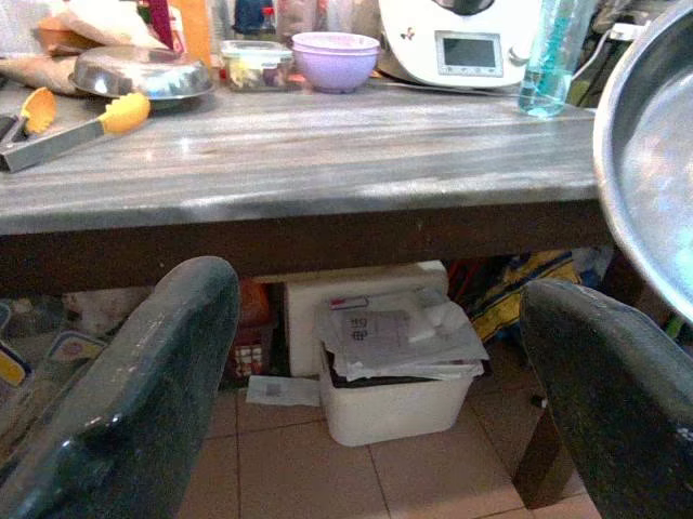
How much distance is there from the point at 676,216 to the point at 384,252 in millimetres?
271

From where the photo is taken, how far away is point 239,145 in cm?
44.5

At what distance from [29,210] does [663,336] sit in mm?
376

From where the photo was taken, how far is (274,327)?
101.6cm

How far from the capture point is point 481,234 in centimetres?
45.0

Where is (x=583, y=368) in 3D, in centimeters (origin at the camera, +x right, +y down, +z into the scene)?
(4.1, 2.0, 7.9)

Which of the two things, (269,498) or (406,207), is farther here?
(269,498)

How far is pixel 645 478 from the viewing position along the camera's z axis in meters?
0.064

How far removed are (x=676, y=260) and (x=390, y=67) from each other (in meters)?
0.715

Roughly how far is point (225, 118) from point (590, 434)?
0.528m

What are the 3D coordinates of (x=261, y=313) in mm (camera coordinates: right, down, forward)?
(-205, 124, 1005)

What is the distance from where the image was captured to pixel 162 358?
0.212 feet

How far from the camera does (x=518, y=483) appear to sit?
886mm

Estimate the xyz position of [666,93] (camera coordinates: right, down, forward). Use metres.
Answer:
(0.139, -0.073, 0.194)

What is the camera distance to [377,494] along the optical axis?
869mm

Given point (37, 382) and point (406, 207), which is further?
point (37, 382)

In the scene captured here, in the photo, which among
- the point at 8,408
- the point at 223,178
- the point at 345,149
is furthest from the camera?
the point at 8,408

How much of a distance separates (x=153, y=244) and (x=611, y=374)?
35.7cm

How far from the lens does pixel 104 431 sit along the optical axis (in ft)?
0.179

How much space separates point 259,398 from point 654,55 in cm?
101.0

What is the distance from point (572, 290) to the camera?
8.8 cm

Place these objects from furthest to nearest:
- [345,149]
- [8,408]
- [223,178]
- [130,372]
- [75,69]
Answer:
1. [8,408]
2. [75,69]
3. [345,149]
4. [223,178]
5. [130,372]

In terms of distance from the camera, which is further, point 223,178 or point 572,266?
point 572,266
